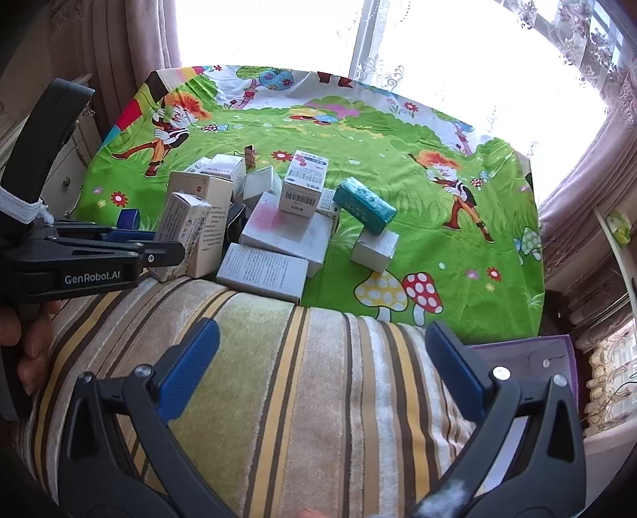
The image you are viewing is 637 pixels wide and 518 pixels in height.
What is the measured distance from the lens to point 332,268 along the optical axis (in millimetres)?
283

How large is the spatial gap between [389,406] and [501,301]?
0.27 meters

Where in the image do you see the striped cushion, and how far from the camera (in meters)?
(279, 379), 0.130 meters

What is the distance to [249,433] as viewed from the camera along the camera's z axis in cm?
9.9

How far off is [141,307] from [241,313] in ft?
0.27

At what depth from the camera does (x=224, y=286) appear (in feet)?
0.71

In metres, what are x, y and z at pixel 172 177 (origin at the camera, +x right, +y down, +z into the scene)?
(-0.145, -0.068, 0.199)

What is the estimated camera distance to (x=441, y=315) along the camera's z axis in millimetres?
265

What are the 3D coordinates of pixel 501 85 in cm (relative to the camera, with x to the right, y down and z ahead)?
(57.1, -51.5, 48.7)

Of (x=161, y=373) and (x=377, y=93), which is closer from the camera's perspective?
(x=161, y=373)

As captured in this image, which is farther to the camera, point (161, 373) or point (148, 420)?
point (161, 373)

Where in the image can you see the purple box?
(530, 359)

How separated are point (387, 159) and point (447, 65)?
443 millimetres

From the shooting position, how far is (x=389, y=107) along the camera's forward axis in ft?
1.85

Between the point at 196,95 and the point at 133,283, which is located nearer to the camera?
the point at 133,283

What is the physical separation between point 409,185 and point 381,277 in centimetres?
20.6

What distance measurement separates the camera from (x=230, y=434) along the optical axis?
0.10 meters

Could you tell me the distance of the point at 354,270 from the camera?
286 millimetres

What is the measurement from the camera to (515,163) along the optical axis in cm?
38.6
